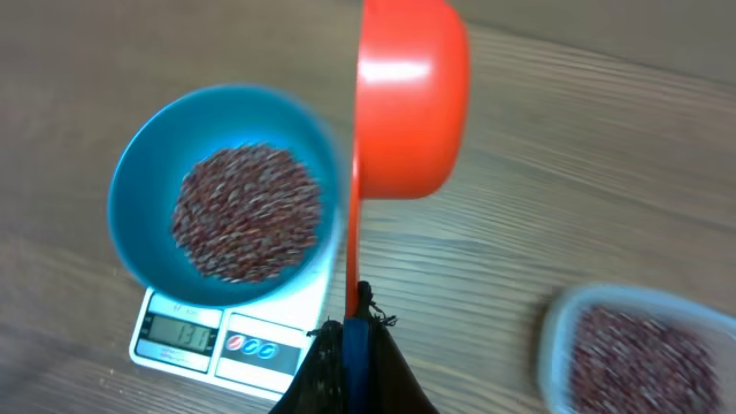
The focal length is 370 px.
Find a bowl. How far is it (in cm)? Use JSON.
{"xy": [228, 115], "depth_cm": 30.8}
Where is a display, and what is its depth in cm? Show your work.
Location: (173, 331)
Edge pixels: (150, 326), (207, 341)
Size in pixels = √((207 − 150)² + (341 − 326)²) = 59 px
True size ≈ 5.1 cm
Depth = focal length × true size / size in pixels = 370 × 5.1 / 59 = 32.0 cm
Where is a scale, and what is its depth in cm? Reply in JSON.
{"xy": [236, 349], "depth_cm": 31.6}
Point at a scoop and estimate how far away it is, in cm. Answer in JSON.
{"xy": [412, 52], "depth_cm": 9.5}
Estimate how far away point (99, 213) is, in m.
0.365
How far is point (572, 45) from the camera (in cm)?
42.1
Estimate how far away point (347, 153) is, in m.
0.384
